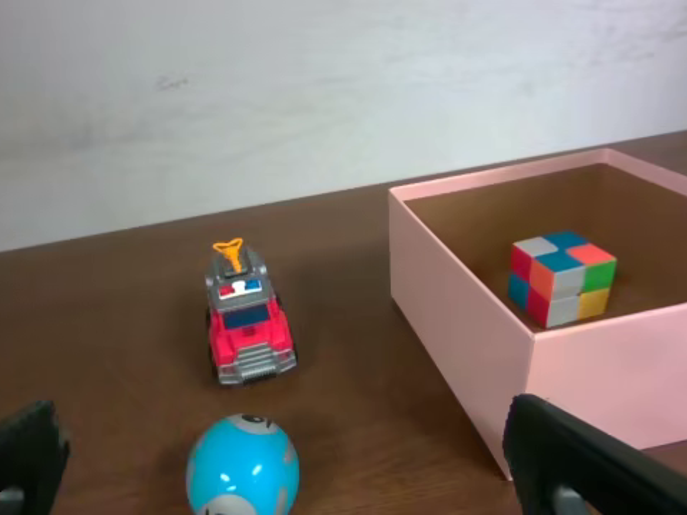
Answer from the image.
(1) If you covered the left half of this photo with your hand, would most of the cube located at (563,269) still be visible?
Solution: Yes
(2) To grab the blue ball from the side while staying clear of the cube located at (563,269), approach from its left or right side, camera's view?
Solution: Left
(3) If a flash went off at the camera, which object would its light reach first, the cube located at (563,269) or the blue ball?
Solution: The blue ball
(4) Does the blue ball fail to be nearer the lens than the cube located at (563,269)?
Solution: No
